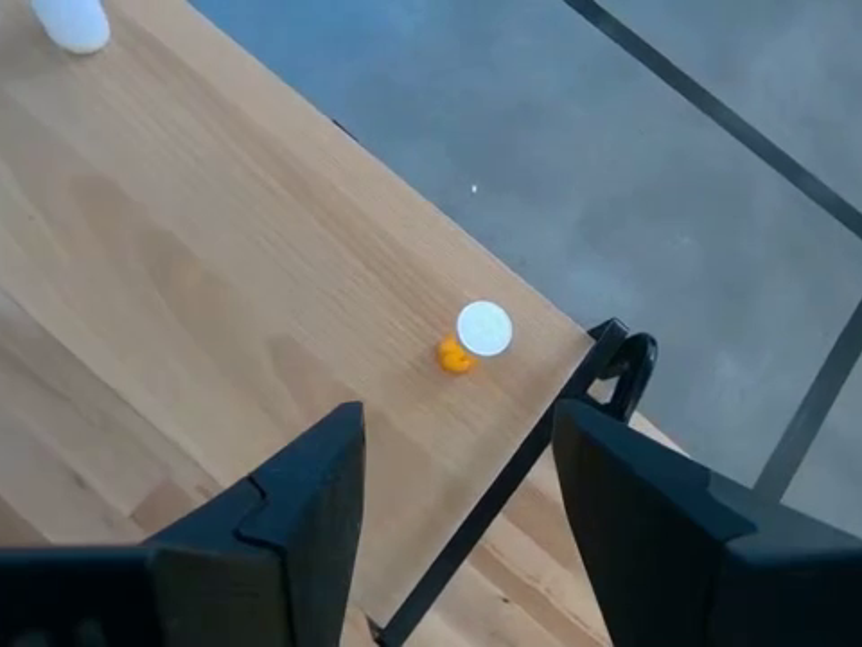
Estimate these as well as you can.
Q: Reading the scene left to right like a line of text, which comes first, the white bottle near 88,33 or the white cap near 483,320?
A. the white bottle
B. the white cap
A: A. the white bottle
Q: If a tool sweeps the white bottle near 88,33 leftward in the camera image, does the white bottle near 88,33 get closer to the white cap near 483,320?
A. yes
B. no
A: B. no
